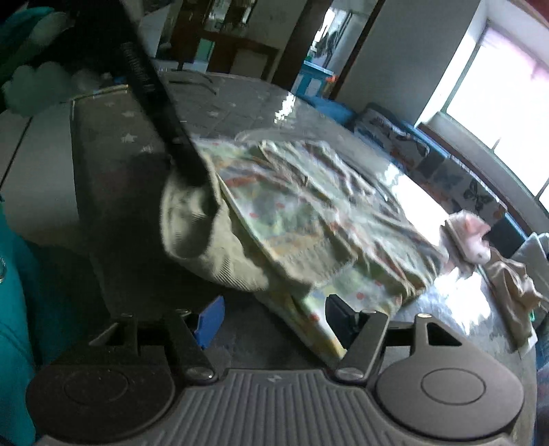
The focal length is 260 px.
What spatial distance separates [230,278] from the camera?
175 millimetres

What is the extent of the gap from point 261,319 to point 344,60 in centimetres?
496.7

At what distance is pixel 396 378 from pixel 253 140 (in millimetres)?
398

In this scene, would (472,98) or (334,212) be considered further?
(472,98)

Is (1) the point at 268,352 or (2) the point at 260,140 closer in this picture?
(1) the point at 268,352

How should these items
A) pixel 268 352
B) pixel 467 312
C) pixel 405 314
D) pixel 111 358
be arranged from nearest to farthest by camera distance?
pixel 111 358 → pixel 268 352 → pixel 405 314 → pixel 467 312

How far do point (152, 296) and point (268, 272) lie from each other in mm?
92

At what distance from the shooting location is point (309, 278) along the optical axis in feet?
0.697

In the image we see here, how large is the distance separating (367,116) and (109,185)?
2.083 meters

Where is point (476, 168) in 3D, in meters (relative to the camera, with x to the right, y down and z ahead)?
(1.828, -0.593, 1.725)

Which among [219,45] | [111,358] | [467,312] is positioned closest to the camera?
[111,358]

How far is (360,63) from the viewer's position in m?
1.915

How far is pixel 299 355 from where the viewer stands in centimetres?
18.0

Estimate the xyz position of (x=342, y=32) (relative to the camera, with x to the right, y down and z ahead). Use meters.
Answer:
(1.237, -3.728, 3.476)

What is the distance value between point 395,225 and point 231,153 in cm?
27.0

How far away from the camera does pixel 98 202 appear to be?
0.204m

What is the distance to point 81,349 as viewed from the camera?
50 mm

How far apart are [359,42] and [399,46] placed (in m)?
0.422

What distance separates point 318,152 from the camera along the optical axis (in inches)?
18.06

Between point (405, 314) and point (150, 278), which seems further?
point (405, 314)

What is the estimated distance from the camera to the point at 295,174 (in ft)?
1.186

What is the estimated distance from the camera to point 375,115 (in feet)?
5.968

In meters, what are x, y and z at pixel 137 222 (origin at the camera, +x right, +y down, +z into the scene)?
(-0.126, -0.010, 0.207)
